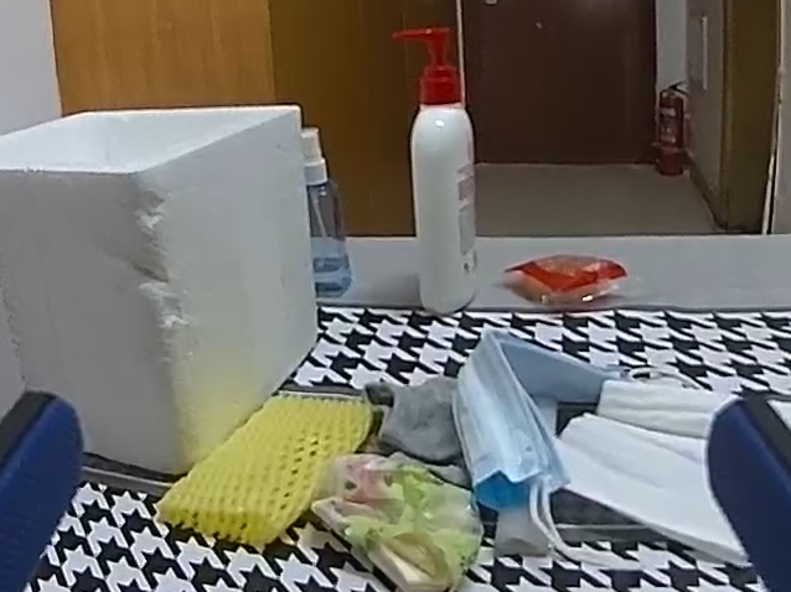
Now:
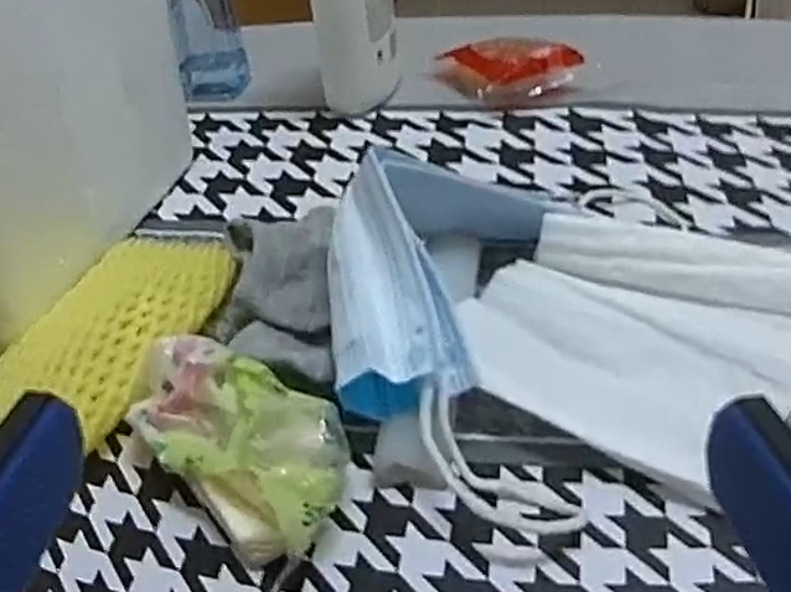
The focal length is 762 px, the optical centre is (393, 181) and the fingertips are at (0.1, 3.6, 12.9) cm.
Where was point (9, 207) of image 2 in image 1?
[207, 358]
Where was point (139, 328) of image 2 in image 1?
[311, 453]
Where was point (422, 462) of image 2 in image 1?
[531, 536]
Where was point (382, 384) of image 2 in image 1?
[503, 483]
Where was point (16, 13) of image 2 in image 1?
[224, 212]
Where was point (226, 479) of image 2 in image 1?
[398, 542]
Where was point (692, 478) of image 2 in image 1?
[716, 541]
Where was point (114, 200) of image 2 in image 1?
[269, 364]
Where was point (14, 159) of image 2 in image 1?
[214, 322]
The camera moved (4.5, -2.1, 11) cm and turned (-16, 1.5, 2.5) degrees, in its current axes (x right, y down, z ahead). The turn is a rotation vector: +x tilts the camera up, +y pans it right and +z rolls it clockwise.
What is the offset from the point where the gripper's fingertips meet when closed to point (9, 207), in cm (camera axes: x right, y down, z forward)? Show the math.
Match in image 1: (207, 358)
Lens distortion: too large to triangulate
Estimated depth ≈ 26.1 cm
Right of the camera ≈ -14.5 cm
Down from the camera ≈ 1.0 cm
Offset = (right, down, depth) - fingertips = (-14.5, 1.0, 26.1) - (0.1, 3.6, 12.9) = (-14.6, -2.6, 13.2) cm
Is that point where the fingertips would close? no
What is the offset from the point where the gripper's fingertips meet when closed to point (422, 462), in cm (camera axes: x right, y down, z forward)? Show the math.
Match in image 1: (531, 536)
Lens distortion: too large to triangulate
Estimated depth ≈ 20.9 cm
Right of the camera ≈ 0.8 cm
Down from the camera ≈ 8.1 cm
Offset = (right, down, depth) - fingertips = (0.8, 8.1, 20.9) - (0.1, 3.6, 12.9) = (0.7, 4.5, 8.0) cm
Is that point where the fingertips would close? no
